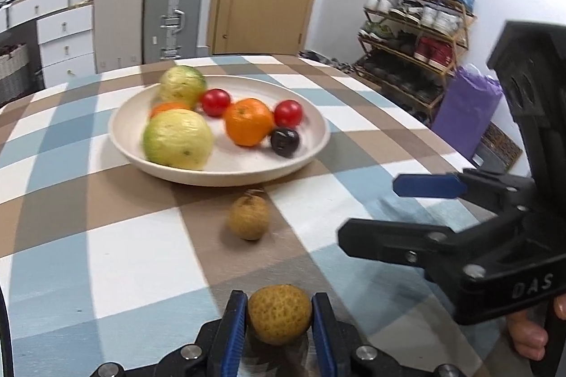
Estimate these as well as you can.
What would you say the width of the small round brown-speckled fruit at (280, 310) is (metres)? 0.026
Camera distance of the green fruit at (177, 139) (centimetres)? 15.9
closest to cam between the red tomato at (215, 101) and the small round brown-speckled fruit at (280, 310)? small round brown-speckled fruit
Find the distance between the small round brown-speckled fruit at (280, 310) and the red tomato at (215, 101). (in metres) 0.216
